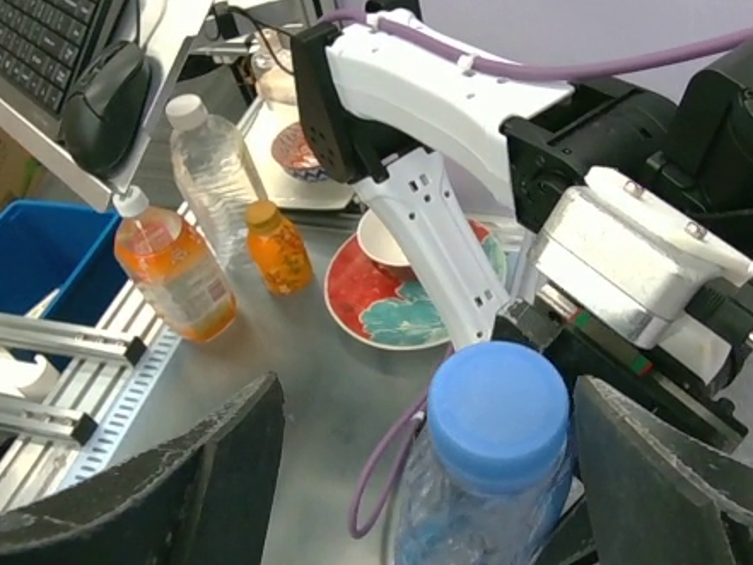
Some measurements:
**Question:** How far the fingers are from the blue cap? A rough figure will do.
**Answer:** 16 millimeters

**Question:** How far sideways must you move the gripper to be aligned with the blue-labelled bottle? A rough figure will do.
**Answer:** Right by 13 millimeters

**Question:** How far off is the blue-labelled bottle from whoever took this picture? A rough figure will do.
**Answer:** 145 millimeters

